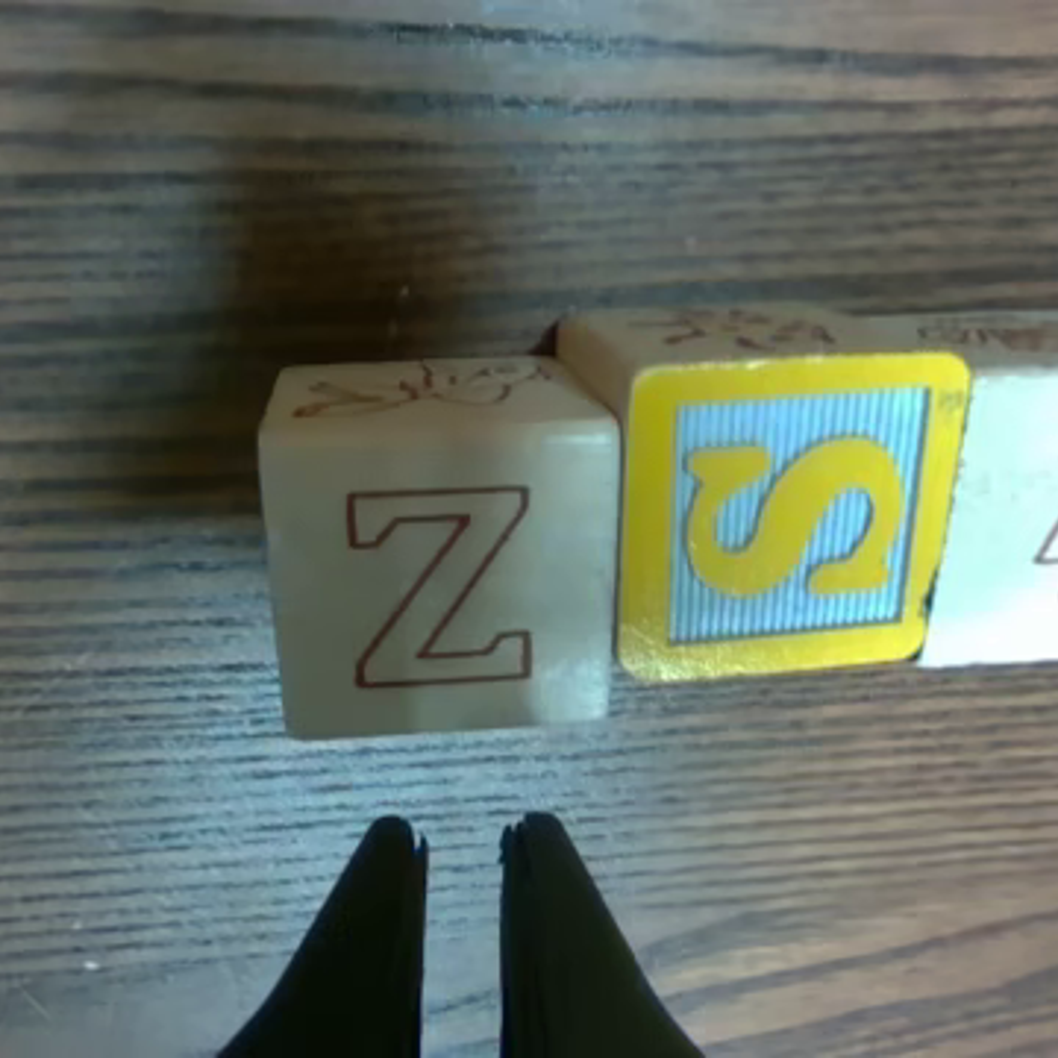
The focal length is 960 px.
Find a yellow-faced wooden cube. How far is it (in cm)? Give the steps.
Pixel: (789, 415)
Opposite edges: (623, 497), (951, 480)
Apparent size = √((951 − 623)² + (497 − 480)²) = 328 px
True size ≈ 2.9 cm
Depth = focal length × true size ÷ apparent size = 960 × 2.9 ÷ 328 = 8.5 cm
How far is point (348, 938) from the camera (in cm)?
6.9
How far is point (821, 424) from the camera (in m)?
0.081
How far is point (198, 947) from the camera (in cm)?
13.3
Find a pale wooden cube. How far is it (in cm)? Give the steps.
Pixel: (436, 459)
Opposite edges: (268, 555), (614, 534)
Apparent size = √((614 − 268)² + (555 − 534)²) = 347 px
True size ≈ 2.9 cm
Depth = focal length × true size ÷ apparent size = 960 × 2.9 ÷ 347 = 8.0 cm
